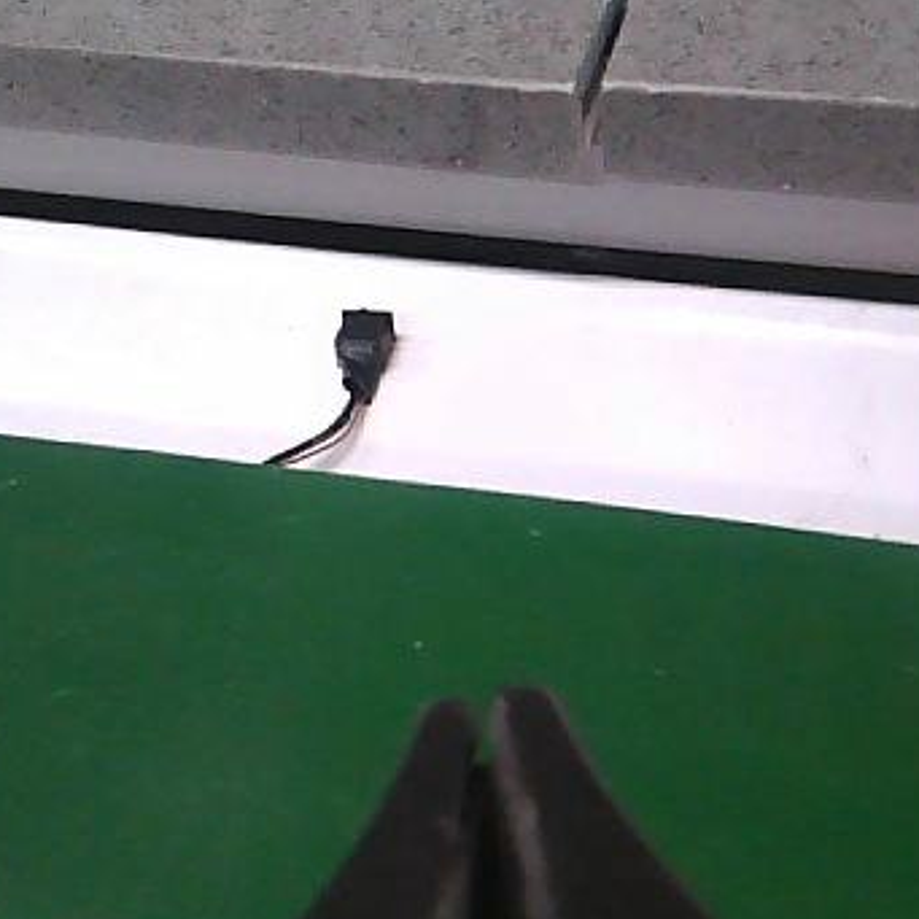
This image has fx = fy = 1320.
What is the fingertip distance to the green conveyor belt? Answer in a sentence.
The straight-line distance between the gripper tips and the green conveyor belt is 259 mm.
